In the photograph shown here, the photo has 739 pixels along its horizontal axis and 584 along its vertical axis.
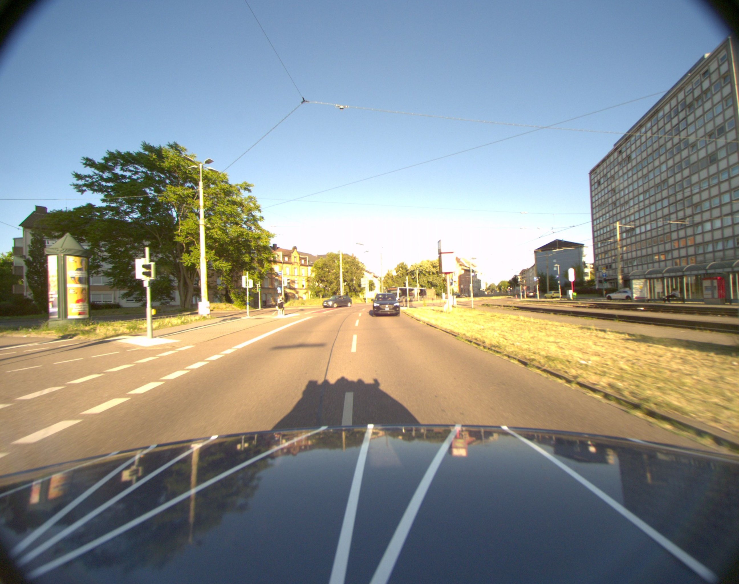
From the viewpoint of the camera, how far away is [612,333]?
975 centimetres

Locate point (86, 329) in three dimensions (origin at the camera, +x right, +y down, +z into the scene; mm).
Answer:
(-15088, 1853, 13775)

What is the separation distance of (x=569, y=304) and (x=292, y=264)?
59.3 meters

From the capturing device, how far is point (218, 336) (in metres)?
10.7

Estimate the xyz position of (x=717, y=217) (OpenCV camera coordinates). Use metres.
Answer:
(45.93, -10.28, 34.42)

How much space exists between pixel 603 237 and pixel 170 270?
278ft

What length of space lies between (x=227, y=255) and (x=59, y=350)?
83.5 ft

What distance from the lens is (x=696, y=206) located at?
37778mm

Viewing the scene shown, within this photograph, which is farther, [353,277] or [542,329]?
[353,277]

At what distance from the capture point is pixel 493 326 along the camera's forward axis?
11.7m

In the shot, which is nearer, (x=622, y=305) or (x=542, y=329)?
(x=542, y=329)

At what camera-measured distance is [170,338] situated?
1070 centimetres

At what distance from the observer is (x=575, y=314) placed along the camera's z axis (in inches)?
691

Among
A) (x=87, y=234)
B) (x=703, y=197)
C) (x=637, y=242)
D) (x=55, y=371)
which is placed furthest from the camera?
(x=637, y=242)

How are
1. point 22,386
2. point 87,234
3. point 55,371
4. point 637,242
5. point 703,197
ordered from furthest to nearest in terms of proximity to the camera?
1. point 637,242
2. point 703,197
3. point 87,234
4. point 55,371
5. point 22,386

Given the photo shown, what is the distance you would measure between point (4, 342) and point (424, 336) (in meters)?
18.2

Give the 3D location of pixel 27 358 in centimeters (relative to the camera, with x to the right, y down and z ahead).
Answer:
(-1064, 198, 804)

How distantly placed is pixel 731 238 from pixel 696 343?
146ft

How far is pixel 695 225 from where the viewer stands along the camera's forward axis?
37.6 meters

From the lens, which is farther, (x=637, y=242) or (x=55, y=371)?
(x=637, y=242)

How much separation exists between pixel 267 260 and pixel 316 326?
23.7 meters

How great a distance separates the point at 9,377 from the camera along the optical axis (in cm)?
595

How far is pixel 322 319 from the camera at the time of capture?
17445 mm
